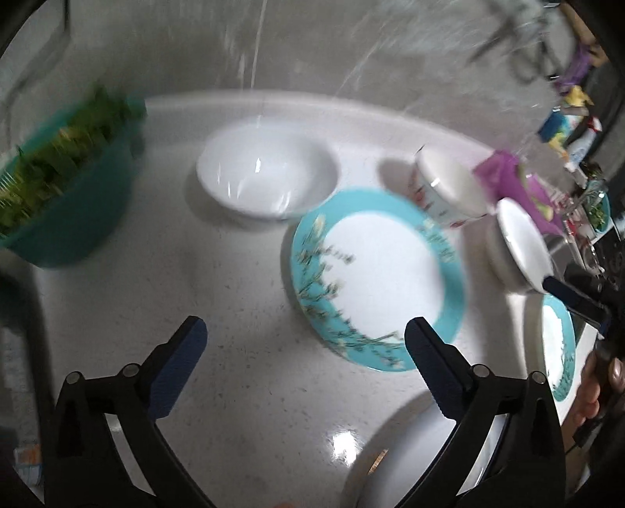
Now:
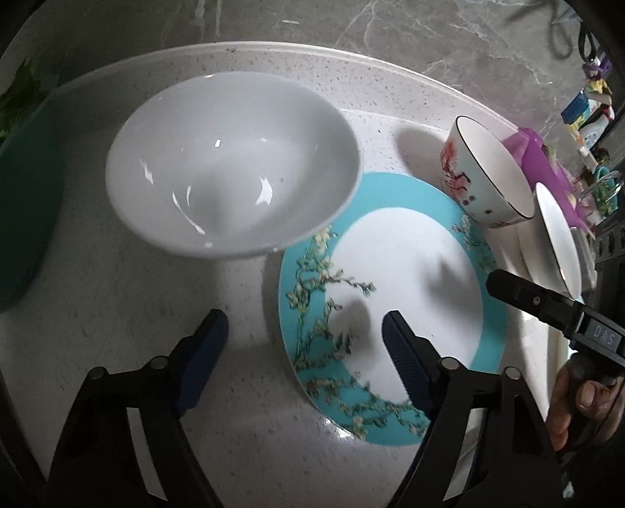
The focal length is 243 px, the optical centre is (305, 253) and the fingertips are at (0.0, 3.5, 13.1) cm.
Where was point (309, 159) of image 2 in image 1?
[312, 176]
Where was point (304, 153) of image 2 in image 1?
[309, 173]
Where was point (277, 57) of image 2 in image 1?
[294, 106]
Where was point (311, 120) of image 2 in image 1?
[313, 152]
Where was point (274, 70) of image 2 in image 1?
[291, 114]
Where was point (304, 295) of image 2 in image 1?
[306, 258]
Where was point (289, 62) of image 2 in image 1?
[302, 109]
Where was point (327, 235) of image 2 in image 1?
[324, 224]
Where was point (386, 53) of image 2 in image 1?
[373, 100]
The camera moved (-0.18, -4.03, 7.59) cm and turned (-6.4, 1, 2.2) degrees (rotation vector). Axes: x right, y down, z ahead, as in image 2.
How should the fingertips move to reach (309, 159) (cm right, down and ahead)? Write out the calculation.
In image 1: (312, 176)
Lens distortion: too large to triangulate
Depth by eye ≈ 14.6 cm
Right of the camera ≈ 0.3 cm
Down from the camera ≈ -6.0 cm
From the fingertips = (right, down, depth) − fingertips = (0.3, -6.0, 14.6) − (0.0, 3.5, 13.1) = (0.3, -9.5, 1.5) cm
Is that point where the fingertips would close? no
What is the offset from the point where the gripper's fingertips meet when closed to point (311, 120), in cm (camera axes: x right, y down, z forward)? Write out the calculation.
In image 1: (313, 152)
Lens distortion: too large to triangulate
Depth by eye ≈ 13.9 cm
Right of the camera ≈ 0.4 cm
Down from the camera ≈ -8.5 cm
From the fingertips = (right, down, depth) − fingertips = (0.4, -8.5, 13.9) − (0.0, 3.5, 13.1) = (0.4, -12.0, 0.8) cm
Is that point where the fingertips would close? no
